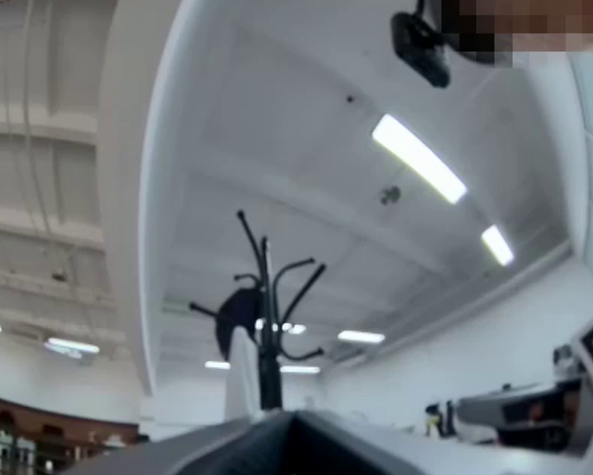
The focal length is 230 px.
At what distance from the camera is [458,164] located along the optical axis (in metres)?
2.582

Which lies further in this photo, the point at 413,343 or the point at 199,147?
the point at 413,343

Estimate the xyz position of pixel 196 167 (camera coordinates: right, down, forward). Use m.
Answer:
(-1.131, -0.839, 2.560)

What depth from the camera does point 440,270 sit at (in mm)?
4252

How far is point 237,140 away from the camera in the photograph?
97.22 inches

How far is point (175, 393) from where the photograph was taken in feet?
13.870

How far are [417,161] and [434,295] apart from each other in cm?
408.3

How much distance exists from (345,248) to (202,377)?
4.788 meters

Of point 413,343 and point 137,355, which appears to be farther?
point 413,343

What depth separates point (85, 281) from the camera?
3.071 meters

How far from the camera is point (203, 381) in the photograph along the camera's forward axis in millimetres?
4791

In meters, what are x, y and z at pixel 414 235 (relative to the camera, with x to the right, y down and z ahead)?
(1.965, -0.088, 3.654)

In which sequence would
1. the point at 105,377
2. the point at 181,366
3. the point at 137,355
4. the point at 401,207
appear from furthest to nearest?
1. the point at 181,366
2. the point at 105,377
3. the point at 401,207
4. the point at 137,355

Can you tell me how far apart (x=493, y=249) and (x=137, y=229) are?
13.236ft

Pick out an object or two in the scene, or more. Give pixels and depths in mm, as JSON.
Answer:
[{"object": "rack", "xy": [263, 317], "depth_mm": 526}]

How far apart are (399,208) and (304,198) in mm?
1427

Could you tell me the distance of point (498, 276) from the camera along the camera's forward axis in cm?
379.2

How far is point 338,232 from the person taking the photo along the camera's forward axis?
11.479 feet
